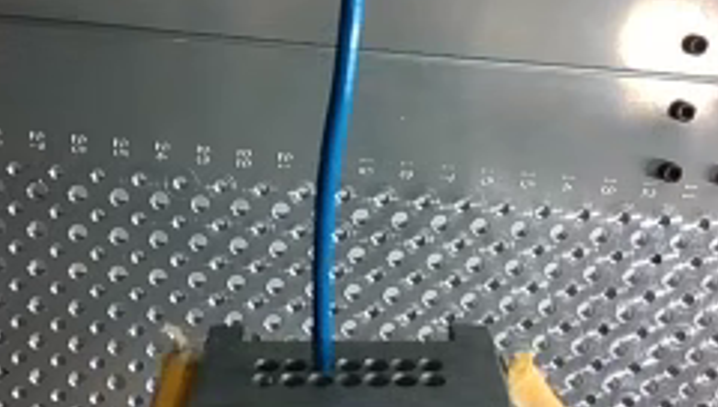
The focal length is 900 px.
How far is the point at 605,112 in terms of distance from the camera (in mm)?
440

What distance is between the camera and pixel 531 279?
46.0cm

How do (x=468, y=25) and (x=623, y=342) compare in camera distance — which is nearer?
(x=468, y=25)

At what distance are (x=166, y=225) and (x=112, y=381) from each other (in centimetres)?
9.2

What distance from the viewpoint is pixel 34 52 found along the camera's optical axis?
424mm

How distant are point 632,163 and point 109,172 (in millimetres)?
256

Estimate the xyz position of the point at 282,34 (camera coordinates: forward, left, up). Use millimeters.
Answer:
(426, 36, 79)

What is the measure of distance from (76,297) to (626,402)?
11.60 inches

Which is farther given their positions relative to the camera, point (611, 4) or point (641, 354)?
point (641, 354)

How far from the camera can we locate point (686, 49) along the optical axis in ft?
1.41

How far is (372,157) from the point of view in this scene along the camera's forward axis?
442 millimetres

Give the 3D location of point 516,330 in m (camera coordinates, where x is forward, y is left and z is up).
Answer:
(0.466, -0.081, -0.066)

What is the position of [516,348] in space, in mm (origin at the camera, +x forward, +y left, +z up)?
(469, -82, -76)

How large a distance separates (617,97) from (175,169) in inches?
8.50

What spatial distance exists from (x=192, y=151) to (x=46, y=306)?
113 millimetres

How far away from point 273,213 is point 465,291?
0.346 ft

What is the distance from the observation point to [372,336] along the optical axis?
0.47 metres

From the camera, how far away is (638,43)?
432mm

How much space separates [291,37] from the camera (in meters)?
0.43

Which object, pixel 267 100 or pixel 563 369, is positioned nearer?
pixel 267 100

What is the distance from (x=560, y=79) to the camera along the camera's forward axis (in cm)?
43.5
